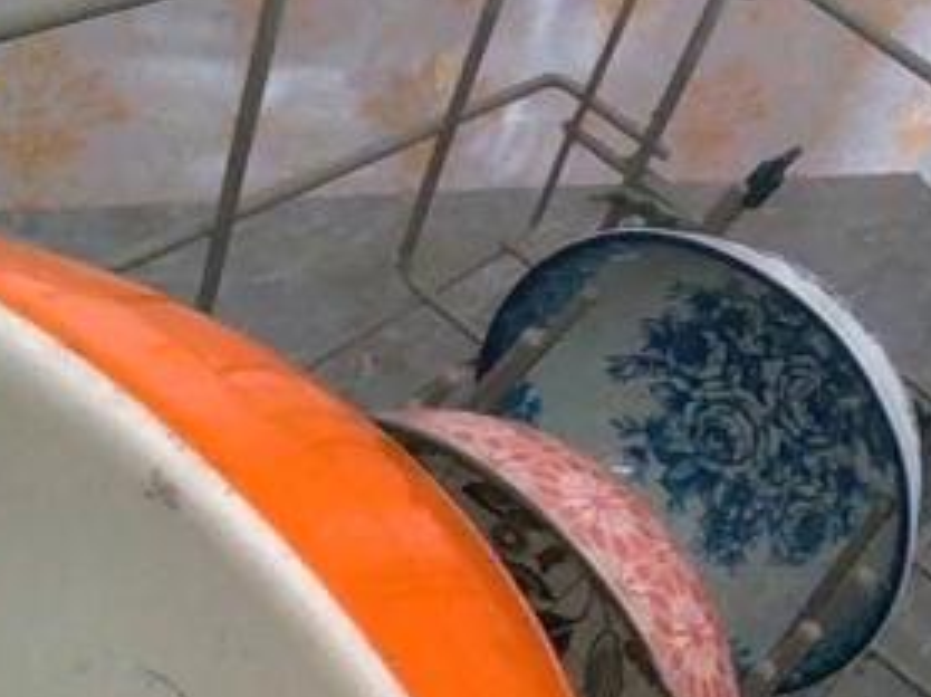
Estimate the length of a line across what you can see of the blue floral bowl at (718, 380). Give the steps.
Real span ≈ 10.8 cm
Edge pixels: (571, 248), (896, 600)
Span in pixels = √((896 - 571)² + (600 - 248)²) = 479 px
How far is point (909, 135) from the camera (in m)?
0.667
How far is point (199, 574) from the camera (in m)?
0.113
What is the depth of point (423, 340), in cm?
45.6
